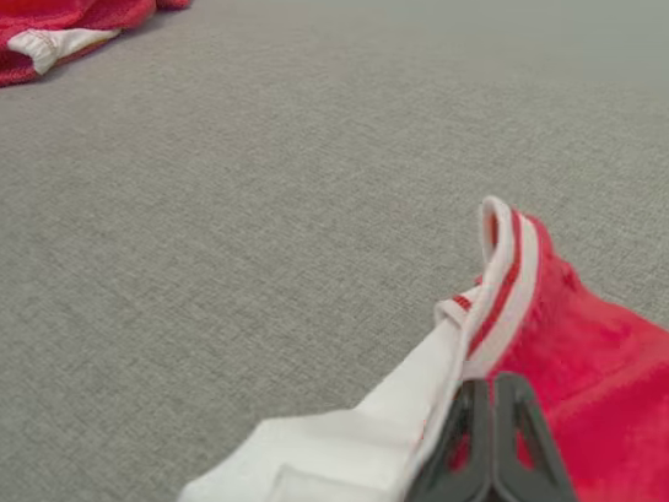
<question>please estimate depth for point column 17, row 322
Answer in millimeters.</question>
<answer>213 mm</answer>
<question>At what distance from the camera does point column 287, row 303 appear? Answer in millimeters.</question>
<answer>197 mm</answer>
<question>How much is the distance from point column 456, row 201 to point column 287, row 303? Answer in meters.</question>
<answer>0.080 m</answer>
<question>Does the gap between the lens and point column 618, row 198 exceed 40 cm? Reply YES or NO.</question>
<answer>NO</answer>
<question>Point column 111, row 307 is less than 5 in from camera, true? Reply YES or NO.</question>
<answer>NO</answer>
